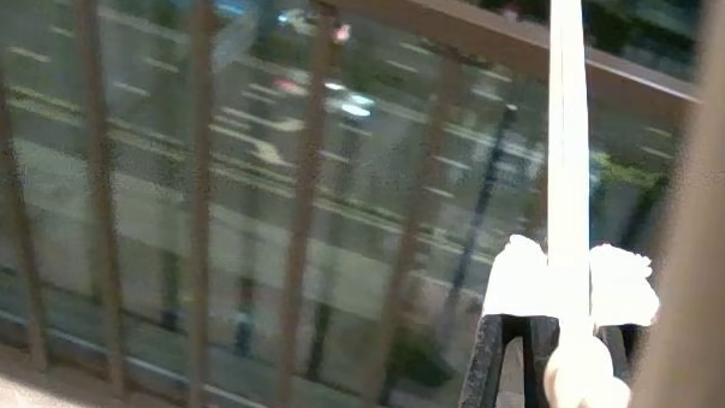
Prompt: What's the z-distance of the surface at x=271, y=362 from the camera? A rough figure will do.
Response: 1168 mm.

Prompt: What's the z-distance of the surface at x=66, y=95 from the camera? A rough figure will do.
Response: 1004 mm.

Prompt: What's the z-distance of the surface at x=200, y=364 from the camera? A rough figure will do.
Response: 1188 mm.

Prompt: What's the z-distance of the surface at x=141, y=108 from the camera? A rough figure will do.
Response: 973 mm.

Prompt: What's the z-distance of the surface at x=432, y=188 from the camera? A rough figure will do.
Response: 871 mm.

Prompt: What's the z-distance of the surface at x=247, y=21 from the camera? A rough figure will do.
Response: 847 mm.

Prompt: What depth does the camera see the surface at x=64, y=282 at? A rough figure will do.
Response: 1232 mm.

